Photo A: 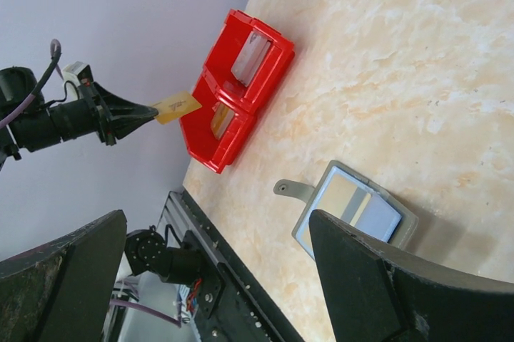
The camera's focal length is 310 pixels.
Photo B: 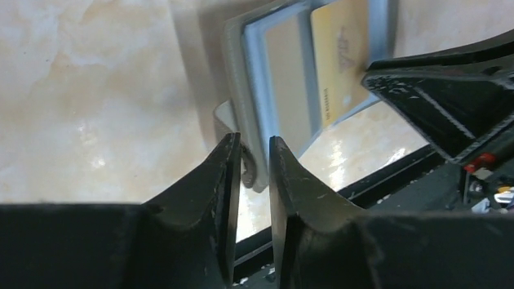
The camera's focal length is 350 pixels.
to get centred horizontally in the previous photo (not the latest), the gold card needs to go right.
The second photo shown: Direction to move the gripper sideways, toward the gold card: right.
